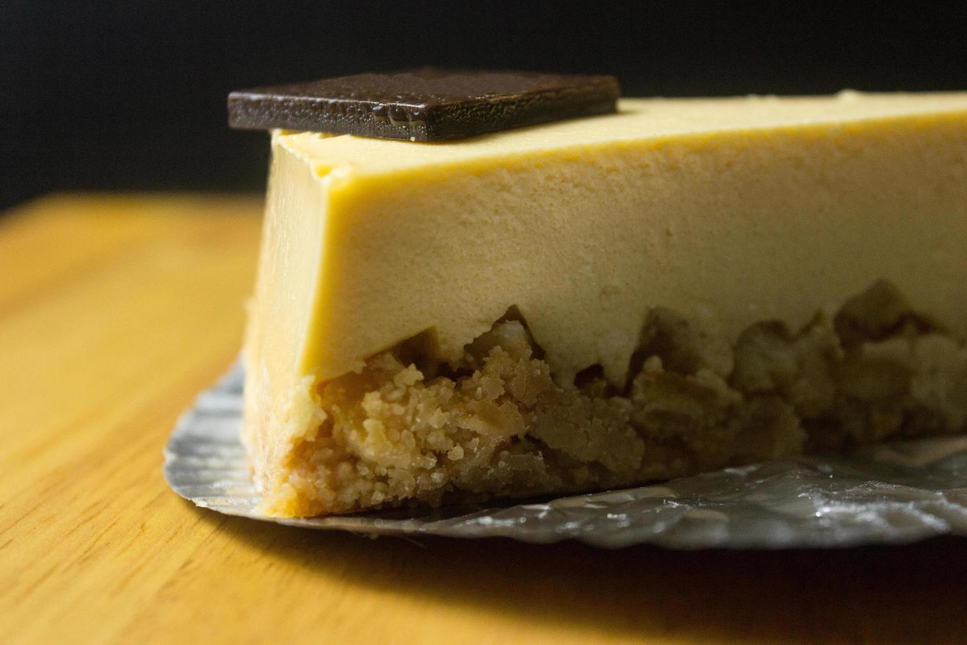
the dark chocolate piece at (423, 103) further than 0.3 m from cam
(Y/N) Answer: N
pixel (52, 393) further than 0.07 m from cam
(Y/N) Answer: Y
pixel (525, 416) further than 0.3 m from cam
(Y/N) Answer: N
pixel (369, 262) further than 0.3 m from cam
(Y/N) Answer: N
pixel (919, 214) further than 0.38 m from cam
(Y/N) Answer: N
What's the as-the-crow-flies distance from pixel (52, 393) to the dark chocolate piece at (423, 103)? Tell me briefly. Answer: The distance separating pixel (52, 393) and the dark chocolate piece at (423, 103) is roughly 2.5 in.
